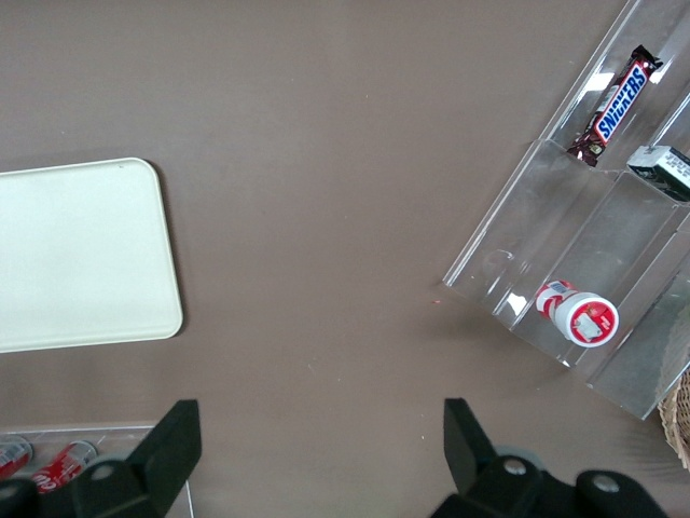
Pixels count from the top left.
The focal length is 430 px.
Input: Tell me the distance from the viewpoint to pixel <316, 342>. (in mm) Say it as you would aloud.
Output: Six hundred twenty-two millimetres.
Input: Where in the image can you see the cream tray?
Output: <77, 255>
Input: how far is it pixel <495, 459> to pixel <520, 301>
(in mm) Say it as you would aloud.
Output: Five hundred fifteen millimetres.
